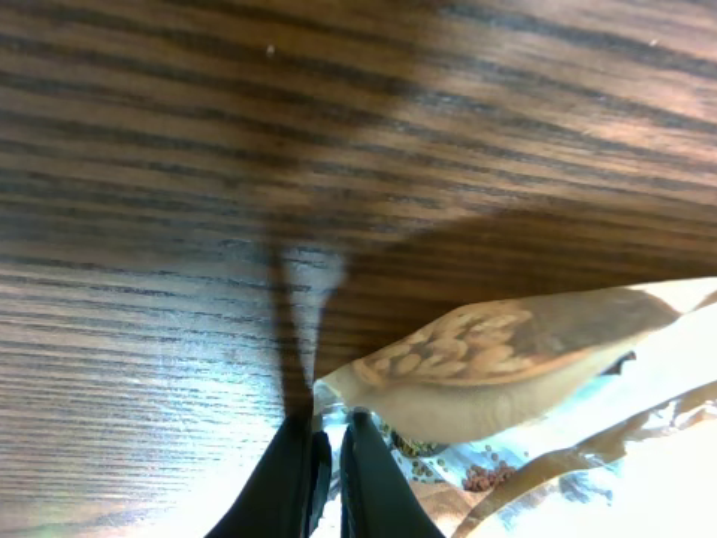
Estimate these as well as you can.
Find the distance between the point at <117, 212> and the camera.
Roughly 5.8 centimeters

The point at <333, 447> is how far from the camera?
Roughly 8.8 centimeters

i need the depth for the point at <501, 235>
Roughly 6.8 centimeters

How far is the point at <501, 235> from the point at <69, 132>?
Roughly 5.5 centimeters

Measured from the camera, is the point at <623, 444> farther than the point at <109, 289>?
Yes

